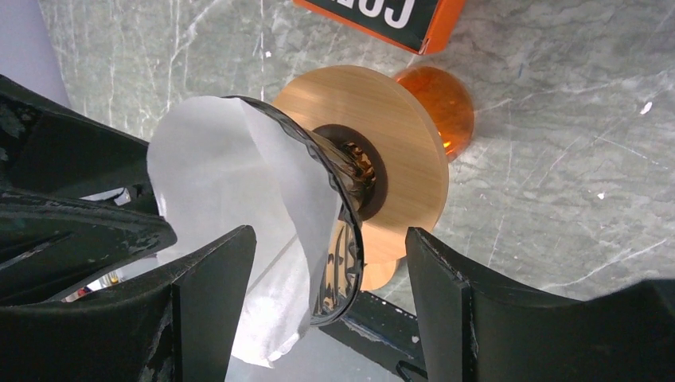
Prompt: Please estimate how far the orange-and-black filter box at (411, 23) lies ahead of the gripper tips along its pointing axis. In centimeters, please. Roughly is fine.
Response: 15

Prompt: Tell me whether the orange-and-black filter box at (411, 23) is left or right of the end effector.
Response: right

